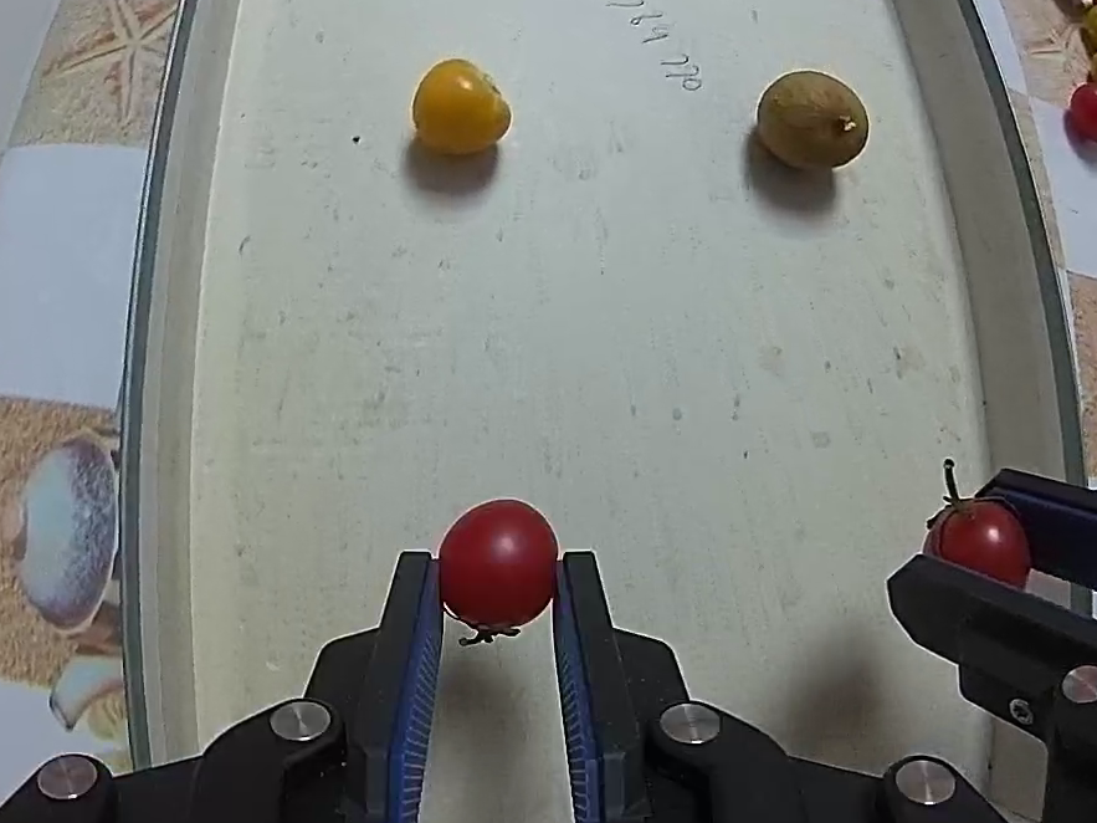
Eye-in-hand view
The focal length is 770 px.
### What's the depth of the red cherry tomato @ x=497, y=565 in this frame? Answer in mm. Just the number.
116

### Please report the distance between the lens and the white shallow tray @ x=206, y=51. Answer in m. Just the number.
0.165

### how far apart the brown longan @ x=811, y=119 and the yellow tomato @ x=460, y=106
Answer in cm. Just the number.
8.5

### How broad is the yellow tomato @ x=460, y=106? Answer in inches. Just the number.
0.9

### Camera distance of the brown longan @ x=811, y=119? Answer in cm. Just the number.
16.8

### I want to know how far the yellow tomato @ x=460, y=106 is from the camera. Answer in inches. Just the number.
6.4

